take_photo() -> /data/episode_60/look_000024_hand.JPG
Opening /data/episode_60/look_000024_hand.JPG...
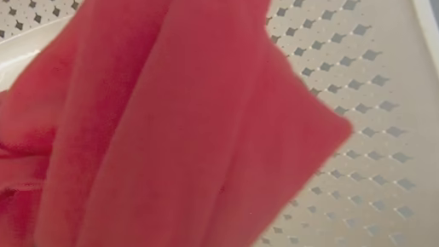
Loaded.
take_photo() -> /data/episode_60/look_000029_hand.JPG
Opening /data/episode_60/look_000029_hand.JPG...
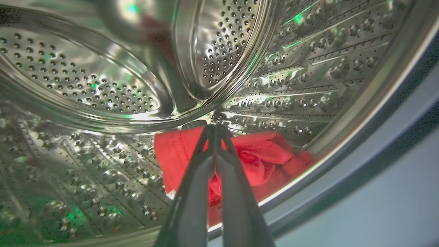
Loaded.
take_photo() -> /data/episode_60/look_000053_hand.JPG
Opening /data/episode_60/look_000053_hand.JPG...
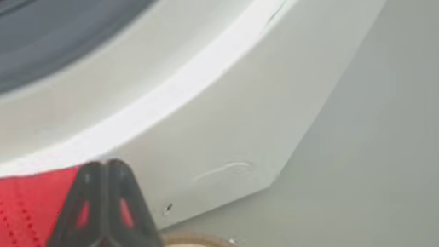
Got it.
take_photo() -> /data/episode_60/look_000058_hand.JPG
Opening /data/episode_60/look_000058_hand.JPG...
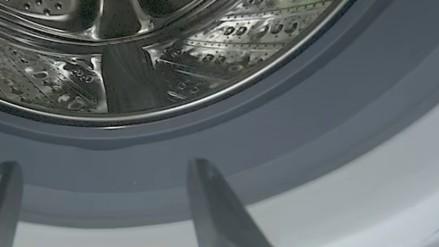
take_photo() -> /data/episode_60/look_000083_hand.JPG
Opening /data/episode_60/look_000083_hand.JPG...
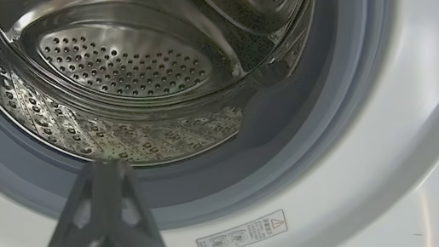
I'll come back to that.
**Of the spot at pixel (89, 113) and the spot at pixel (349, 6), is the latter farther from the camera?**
no

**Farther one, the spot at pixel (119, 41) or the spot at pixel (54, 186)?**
spot at pixel (119, 41)

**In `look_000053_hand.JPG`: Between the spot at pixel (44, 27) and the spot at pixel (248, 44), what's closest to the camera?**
spot at pixel (44, 27)

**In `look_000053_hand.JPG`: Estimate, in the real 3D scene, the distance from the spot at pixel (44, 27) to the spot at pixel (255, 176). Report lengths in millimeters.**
328

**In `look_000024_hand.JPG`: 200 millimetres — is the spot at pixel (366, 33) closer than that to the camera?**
no

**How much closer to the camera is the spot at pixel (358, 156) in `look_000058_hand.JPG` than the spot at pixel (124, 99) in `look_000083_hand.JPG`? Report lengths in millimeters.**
516

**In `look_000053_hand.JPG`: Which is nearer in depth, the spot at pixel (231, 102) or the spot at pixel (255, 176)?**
spot at pixel (231, 102)

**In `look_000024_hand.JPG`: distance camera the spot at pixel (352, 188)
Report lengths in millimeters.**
274

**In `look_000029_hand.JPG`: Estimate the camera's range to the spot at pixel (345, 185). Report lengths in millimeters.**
146

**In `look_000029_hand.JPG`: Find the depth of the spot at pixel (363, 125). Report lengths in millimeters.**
150

